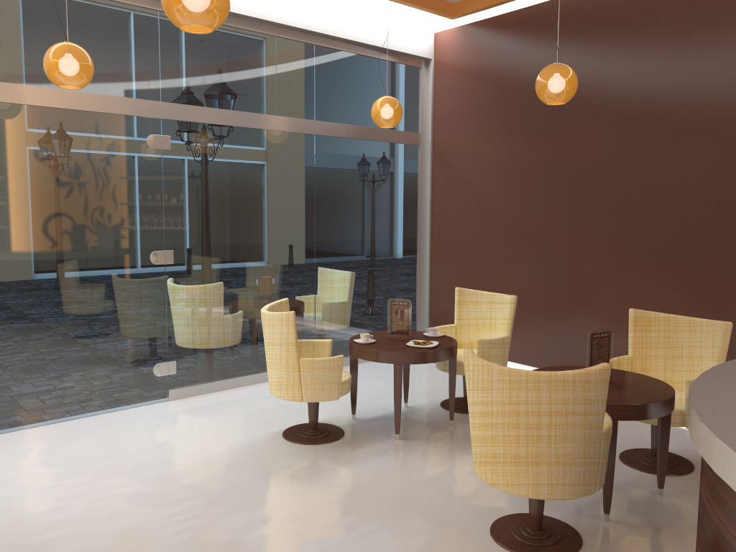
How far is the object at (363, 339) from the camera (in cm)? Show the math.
Endpoints: (353, 339), (375, 339)
Physical size ≈ 17.5 cm
Size in pixels = 375 - 353 = 22 px
Focal length ≈ 640 px
Depth = focal length · physical size / size in pixels = 640 · 17.5 / 22 = 509.1 cm
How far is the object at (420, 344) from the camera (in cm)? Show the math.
Endpoints: (406, 343), (437, 345)
Physical size ≈ 24.0 cm
Size in pixels = √((437 - 406)² + (345 - 343)²) = 31 px
Depth = focal length · physical size / size in pixels = 640 · 24.0 / 31 = 495.5 cm
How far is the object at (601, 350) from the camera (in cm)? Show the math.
Endpoints: (591, 331), (591, 366)
Physical size ≈ 21.7 cm
Size in pixels = 366 - 331 = 35 px
Depth = focal length · physical size / size in pixels = 640 · 21.7 / 35 = 396.8 cm
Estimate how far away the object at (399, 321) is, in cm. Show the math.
Endpoints: (399, 298), (399, 339)
Physical size ≈ 33.2 cm
Size in pixels = 339 - 298 = 41 px
Depth = focal length · physical size / size in pixels = 640 · 33.2 / 41 = 518.2 cm
